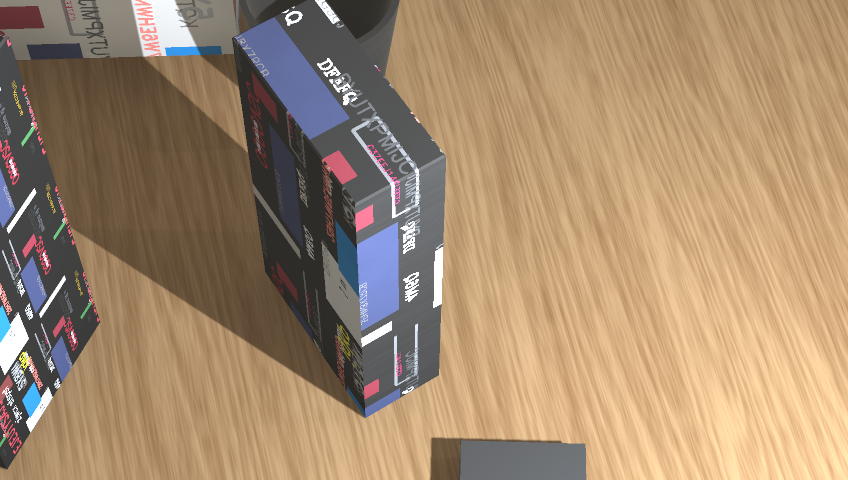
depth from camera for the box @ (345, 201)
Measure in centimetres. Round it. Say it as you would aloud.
Sixty-five centimetres

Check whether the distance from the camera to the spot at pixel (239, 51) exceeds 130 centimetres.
No

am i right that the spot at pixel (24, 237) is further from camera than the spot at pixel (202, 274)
No

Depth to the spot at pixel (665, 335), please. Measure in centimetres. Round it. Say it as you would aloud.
Eighty-two centimetres

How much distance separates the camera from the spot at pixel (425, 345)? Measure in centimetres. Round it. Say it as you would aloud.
Seventy-eight centimetres

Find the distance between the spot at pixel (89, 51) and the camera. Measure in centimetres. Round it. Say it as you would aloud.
Eighty-nine centimetres

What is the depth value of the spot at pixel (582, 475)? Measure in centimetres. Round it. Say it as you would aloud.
Seventy-seven centimetres

